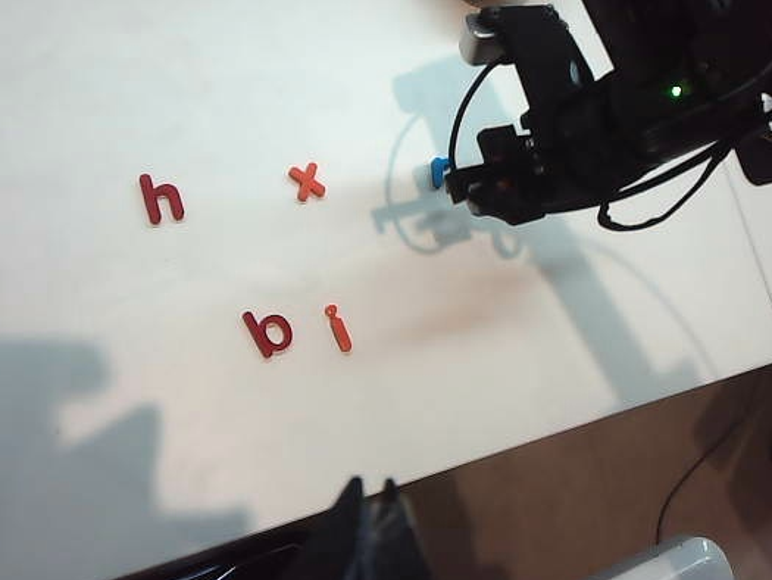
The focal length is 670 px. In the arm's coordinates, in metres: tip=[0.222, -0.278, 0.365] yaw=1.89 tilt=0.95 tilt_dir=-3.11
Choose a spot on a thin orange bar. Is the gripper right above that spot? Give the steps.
Thin orange bar: pixel (337, 324)
Going straight down, the gripper lands at: (197, 501)
Gap right in the picture ≈ 0.071 m
Gap up in the picture ≈ 0.110 m
Picture right, in the arm's axes = (cos(yaw), sin(yaw)) = (cos(1.89), sin(1.89)) = (-0.314, 0.949)
Picture up, in the arm's axes = (-sin(yaw), cos(yaw)) = (-0.949, -0.314)
Move = gap right × picture right + gap up × picture up = 0.071 × (-0.314, 0.949) + 0.110 × (-0.949, -0.314) = (-0.127, 0.033) m
Goal = tip + move = (0.222, -0.278) + (-0.127, 0.033) = (0.095, -0.245) m
Length of the move = √((-0.127)² + 0.033²) = 0.131 m
Lined up (within 0.02 m)? 0.131 ≥ 0.02, so no
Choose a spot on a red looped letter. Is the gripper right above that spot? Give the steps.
Red looped letter: pixel (268, 330)
Going straight down, the gripper lands at: (197, 501)
Gap right in the picture ≈ 0.027 m
Gap up in the picture ≈ 0.101 m
Picture right, in the arm's axes = (cos(yaw), sin(yaw)) = (cos(1.89), sin(1.89)) = (-0.314, 0.949)
Picture up, in the arm's axes = (-sin(yaw), cos(yaw)) = (-0.949, -0.314)
Move = gap right × picture right + gap up × picture up = 0.027 × (-0.314, 0.949) + 0.101 × (-0.949, -0.314) = (-0.104, -0.006) m
Goal = tip + move = (0.222, -0.278) + (-0.104, -0.006) = (0.118, -0.284) m
Length of the move = √((-0.104)² + (-0.006)²) = 0.104 m
Lined up (within 0.02 m)? 0.104 ≥ 0.02, so no
